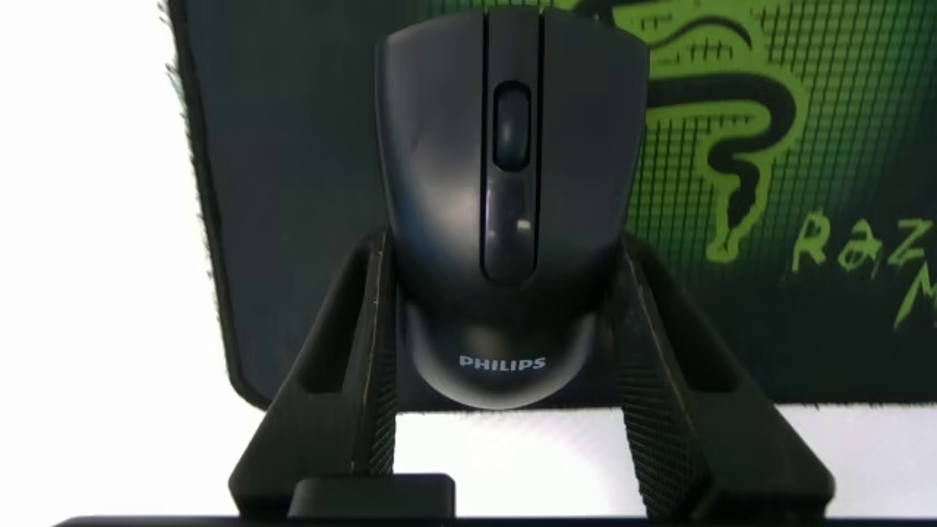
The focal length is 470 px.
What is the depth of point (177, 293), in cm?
15.0
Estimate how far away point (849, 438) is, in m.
0.171
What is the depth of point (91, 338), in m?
0.154
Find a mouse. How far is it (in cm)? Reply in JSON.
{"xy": [513, 82], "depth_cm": 9.0}
